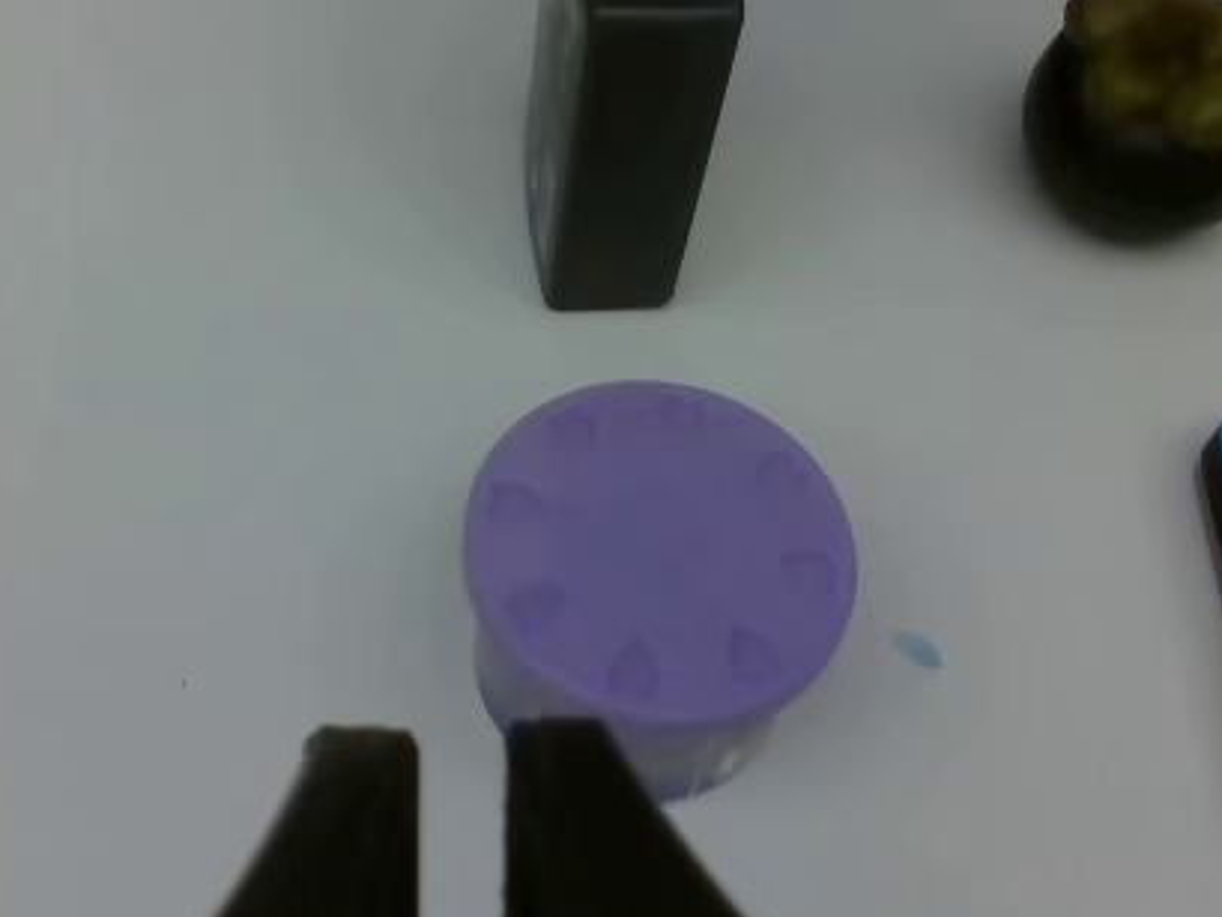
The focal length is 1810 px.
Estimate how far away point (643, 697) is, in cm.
33.4
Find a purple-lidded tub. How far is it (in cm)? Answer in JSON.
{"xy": [658, 554], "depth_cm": 35.0}
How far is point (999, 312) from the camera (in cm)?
45.4
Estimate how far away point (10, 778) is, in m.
0.374
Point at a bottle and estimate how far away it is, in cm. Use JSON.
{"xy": [640, 25], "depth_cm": 36.9}
